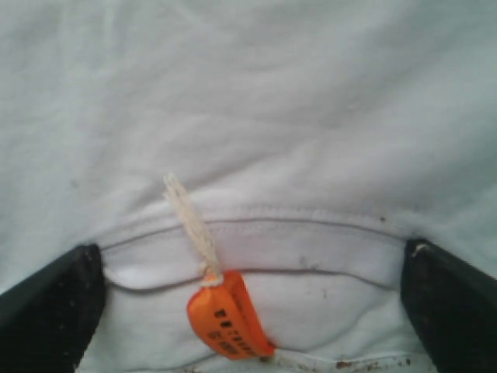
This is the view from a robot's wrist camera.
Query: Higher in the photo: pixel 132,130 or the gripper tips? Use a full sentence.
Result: Pixel 132,130 is higher in the photo.
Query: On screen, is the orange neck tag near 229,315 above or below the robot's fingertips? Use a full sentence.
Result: The orange neck tag near 229,315 appears below the robot's fingertips in the image.
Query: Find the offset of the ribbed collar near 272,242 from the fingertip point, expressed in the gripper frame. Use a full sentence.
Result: Your fingertips get to the ribbed collar near 272,242 if you move the hand 0.006 metres to the right, 0.008 metres up and 0.003 metres forward.
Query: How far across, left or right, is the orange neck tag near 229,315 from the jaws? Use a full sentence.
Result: Measured sideways from the fingers, the position of the orange neck tag near 229,315 is 0.006 metres to the left.
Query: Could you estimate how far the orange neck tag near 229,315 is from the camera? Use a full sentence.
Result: From where the picture was taken, the orange neck tag near 229,315 is about 0.101 metres away.
